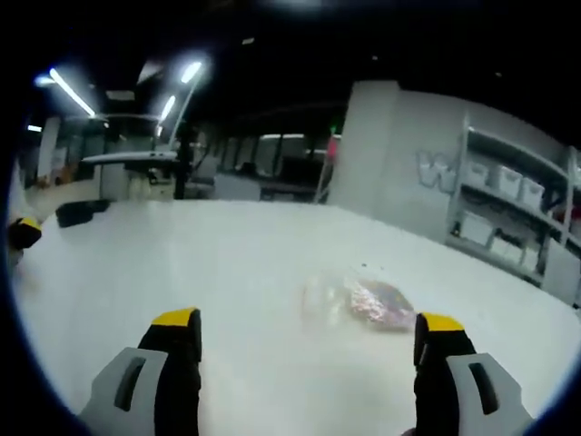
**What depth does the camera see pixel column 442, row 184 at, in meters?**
The depth is 1.929 m.

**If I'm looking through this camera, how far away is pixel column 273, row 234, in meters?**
That's 0.406 m.

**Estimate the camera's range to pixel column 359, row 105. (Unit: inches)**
It's roughly 101.8 in from the lens.

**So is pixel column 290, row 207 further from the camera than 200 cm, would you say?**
no

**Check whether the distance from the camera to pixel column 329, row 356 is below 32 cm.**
yes

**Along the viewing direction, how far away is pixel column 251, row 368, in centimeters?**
Roughly 10.7 cm.

